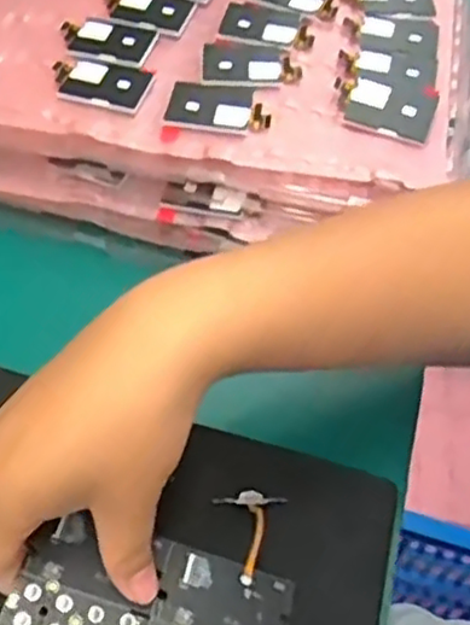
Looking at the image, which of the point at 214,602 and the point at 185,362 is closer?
the point at 185,362

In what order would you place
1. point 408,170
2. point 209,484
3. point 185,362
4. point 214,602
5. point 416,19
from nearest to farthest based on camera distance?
1. point 185,362
2. point 214,602
3. point 209,484
4. point 408,170
5. point 416,19

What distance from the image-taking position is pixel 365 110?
43.3 centimetres

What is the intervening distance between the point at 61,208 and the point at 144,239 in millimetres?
52

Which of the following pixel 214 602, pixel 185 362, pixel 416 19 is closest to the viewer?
pixel 185 362

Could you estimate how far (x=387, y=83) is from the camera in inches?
17.62

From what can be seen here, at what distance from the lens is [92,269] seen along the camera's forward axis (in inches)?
16.83

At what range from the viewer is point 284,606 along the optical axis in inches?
12.68

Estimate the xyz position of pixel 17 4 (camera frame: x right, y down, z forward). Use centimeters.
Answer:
(-14.1, -20.0, 48.7)

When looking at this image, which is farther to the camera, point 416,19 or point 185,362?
point 416,19

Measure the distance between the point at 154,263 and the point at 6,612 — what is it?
0.21m

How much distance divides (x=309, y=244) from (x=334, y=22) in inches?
10.39

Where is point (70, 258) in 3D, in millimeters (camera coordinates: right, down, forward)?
(-93, -31, 429)

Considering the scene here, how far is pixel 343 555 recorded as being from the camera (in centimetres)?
33.7

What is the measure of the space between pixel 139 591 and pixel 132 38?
1.038 feet

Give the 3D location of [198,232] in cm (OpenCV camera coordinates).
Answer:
(-2.0, -4.5, 42.9)

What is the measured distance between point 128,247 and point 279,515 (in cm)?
17.7

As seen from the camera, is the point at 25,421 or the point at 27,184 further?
the point at 27,184

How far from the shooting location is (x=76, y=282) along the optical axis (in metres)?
0.42

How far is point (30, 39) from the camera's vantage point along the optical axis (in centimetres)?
46.3

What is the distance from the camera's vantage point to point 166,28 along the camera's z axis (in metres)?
0.47

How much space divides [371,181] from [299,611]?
0.698ft

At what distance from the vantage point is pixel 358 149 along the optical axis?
0.41 m
